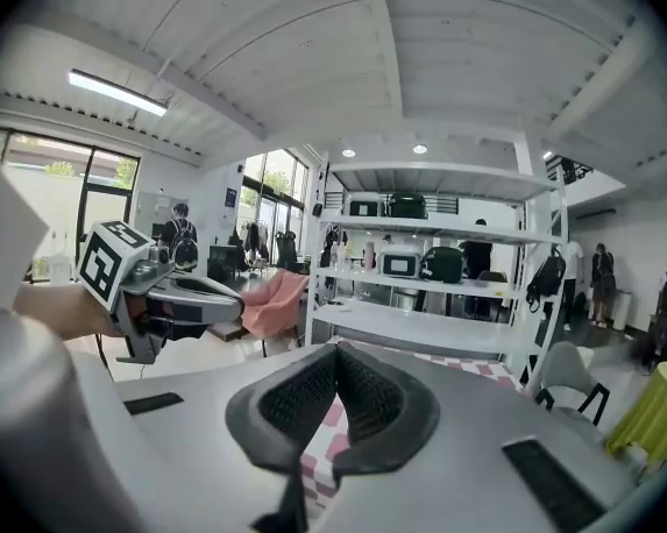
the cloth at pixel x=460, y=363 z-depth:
2.0 feet
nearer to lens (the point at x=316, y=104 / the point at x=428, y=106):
The point at x=428, y=106
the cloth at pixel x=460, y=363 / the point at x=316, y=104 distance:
8.7 feet
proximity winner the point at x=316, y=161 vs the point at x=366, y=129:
The point at x=366, y=129
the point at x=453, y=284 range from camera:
3.5 feet
